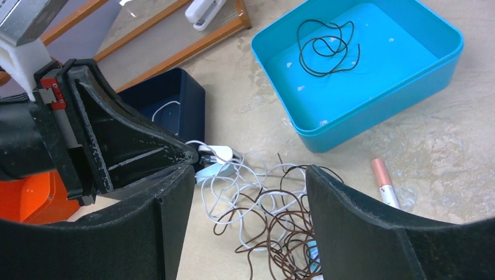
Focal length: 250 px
how far away is the white stapler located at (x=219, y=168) from the gripper's fingertips in x, y and z? use centimeters and camera axes x right, y up, z backward, measuring from the fingertips.

(-4.2, -1.8, -18.9)

